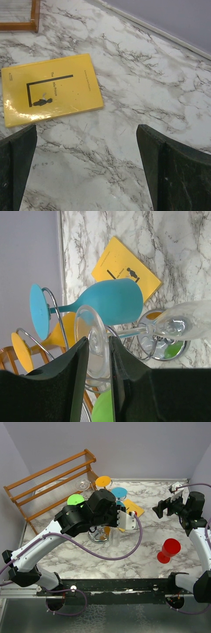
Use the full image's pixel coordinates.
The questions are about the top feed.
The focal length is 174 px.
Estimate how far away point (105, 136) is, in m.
0.379
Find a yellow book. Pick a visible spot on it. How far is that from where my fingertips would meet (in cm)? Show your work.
Where the fingertips would meet: at (87, 127), depth ~ 14.9 cm
Yellow book: at (52, 90), depth ~ 39.5 cm
Ahead = object depth - fingertip depth = 39.5 - 14.9 = 24.6 cm
Right of the fingertips ~ -9.0 cm
Down from the fingertips ~ -5.5 cm
Distance = sqrt(ahead**2 + right**2 + down**2) = sqrt(24.6**2 + (-9.0)**2 + (-5.5)**2) = 26.8 cm
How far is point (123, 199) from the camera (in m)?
0.336
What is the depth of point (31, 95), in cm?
38.8
